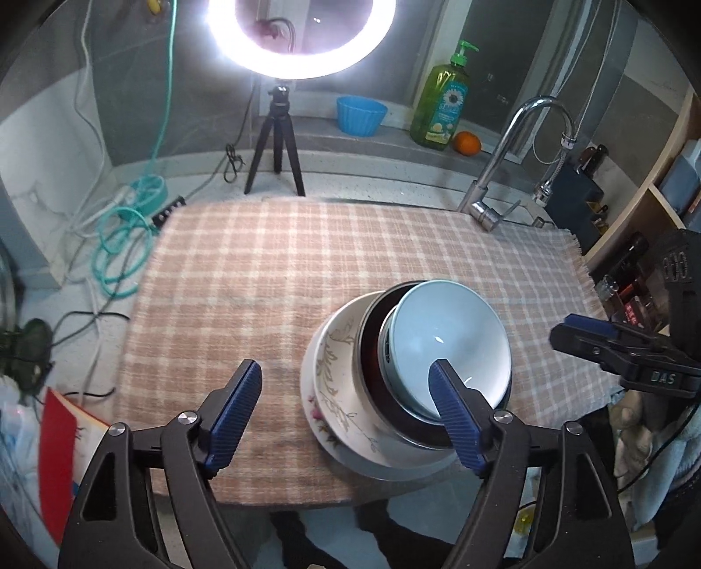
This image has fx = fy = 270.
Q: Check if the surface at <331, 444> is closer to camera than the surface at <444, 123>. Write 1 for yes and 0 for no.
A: 1
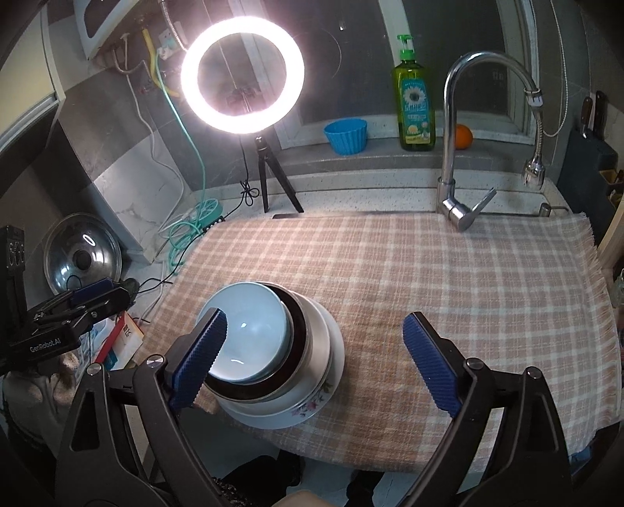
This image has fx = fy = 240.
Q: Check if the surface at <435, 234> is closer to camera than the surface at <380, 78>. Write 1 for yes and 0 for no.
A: 1
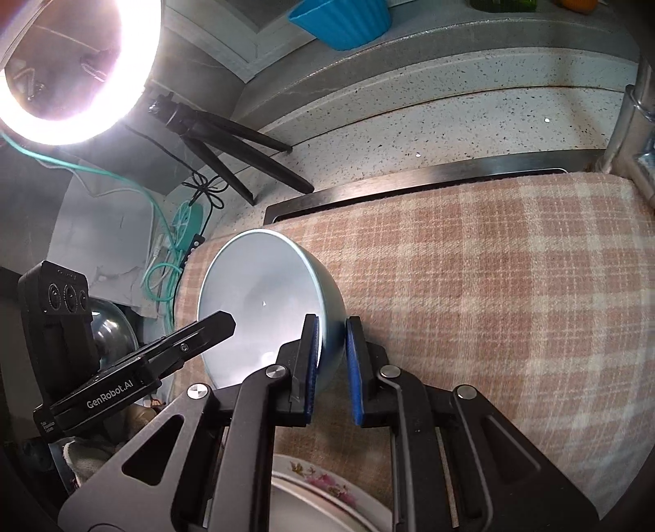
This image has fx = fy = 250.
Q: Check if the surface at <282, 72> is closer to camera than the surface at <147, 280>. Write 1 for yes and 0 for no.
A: 1
